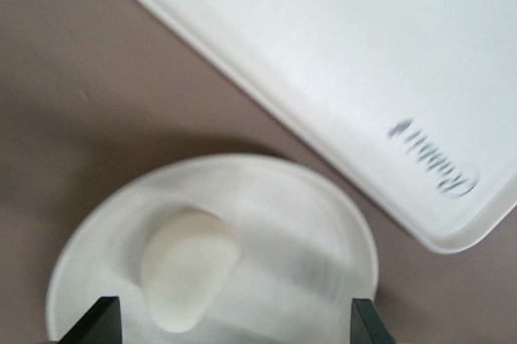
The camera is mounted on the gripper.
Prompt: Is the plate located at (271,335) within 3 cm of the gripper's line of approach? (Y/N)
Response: N

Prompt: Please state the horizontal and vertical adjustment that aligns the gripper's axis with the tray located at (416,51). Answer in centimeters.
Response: Move the gripper 9.9 cm right and 12.6 cm up.

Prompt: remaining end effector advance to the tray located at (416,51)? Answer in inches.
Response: 2.6 in from the fingertips.

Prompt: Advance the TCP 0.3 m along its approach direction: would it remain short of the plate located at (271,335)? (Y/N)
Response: N

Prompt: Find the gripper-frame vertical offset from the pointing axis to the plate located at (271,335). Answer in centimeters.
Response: Move the gripper 6.0 cm down.

